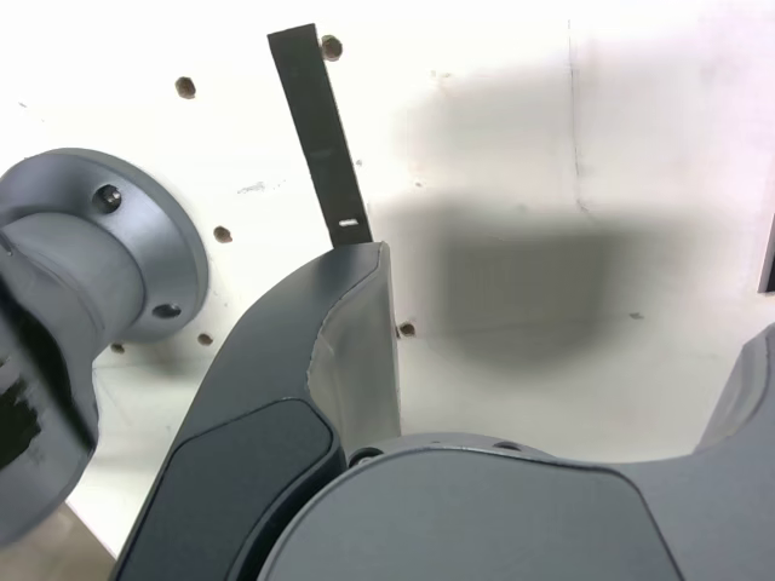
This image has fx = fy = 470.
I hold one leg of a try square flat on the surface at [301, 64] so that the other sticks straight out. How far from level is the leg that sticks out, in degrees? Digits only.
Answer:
90
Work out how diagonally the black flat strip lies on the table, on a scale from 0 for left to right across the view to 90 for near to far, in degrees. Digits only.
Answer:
77
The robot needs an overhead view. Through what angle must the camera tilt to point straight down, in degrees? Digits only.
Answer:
33
